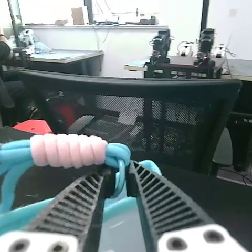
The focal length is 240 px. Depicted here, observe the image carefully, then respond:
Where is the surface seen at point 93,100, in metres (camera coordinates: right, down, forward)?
(-0.071, -0.055, 0.521)

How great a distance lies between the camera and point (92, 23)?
211.9cm

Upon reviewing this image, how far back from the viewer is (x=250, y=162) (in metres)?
1.484

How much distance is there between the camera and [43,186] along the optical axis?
484 mm

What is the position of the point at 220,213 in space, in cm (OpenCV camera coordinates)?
(15.8, 14.7, 39.5)

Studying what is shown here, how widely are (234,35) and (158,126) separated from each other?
4.226ft

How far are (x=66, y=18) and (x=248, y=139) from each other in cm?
189.7

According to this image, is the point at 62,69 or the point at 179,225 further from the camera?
the point at 62,69

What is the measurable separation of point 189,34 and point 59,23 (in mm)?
1285

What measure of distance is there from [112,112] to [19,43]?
193.1 centimetres

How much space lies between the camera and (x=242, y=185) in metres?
0.451

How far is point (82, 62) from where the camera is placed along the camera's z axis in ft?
6.711

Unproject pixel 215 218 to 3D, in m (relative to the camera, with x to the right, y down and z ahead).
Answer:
(0.147, 0.152, 0.388)

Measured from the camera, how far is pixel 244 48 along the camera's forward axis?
1.484 meters

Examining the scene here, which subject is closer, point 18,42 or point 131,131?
point 131,131

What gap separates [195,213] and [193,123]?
0.430 m

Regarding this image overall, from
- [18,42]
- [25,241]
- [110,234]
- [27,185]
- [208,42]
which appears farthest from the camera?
[18,42]

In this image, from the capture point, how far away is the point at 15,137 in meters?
0.677

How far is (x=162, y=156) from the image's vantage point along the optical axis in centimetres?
57.8

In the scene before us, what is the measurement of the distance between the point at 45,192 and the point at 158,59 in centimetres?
88.9

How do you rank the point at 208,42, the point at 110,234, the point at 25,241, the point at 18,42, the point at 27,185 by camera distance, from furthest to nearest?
the point at 18,42
the point at 208,42
the point at 27,185
the point at 110,234
the point at 25,241

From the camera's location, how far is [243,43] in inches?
58.26

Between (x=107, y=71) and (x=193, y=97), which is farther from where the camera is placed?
(x=107, y=71)
